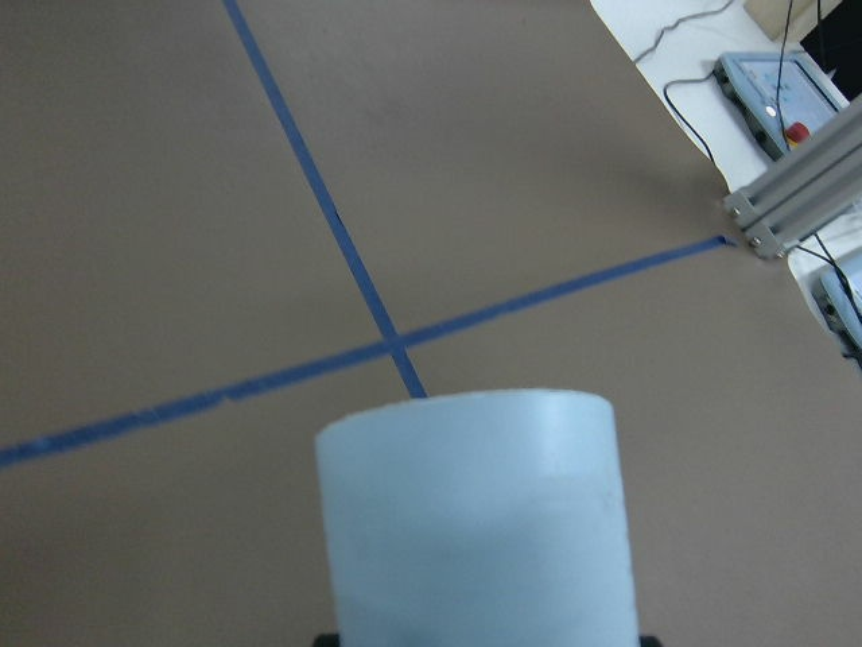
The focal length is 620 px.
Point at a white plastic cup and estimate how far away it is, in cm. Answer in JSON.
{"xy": [474, 508], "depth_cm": 10.7}
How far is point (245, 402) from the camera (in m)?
0.324
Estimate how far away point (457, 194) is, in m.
0.455
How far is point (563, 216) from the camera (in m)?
0.489
